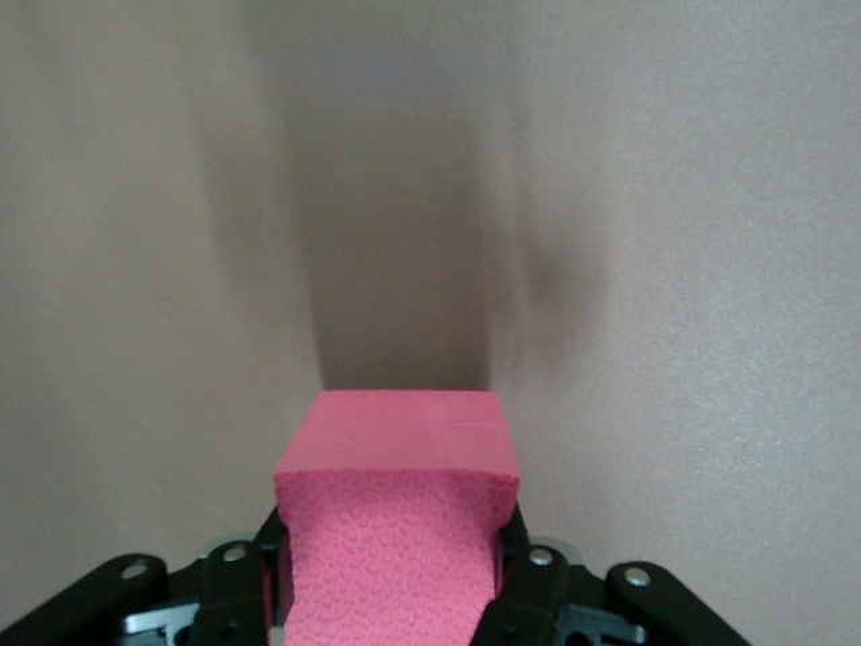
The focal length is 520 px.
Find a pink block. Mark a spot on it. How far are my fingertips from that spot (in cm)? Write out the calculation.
Where the fingertips would meet: at (402, 526), depth ~ 16.4 cm
Pink block: at (396, 481), depth ~ 12.6 cm
Forward = object depth - fingertip depth = 12.6 - 16.4 = -3.8 cm
Right of the fingertips ~ 0.1 cm
Down from the fingertips ~ -2.6 cm
Total distance = sqrt(forward**2 + right**2 + down**2) = sqrt((-3.8)**2 + 0.1**2 + (-2.6)**2) = 4.6 cm
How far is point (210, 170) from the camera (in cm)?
20.5
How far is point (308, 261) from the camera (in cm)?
20.4
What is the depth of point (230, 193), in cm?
20.5
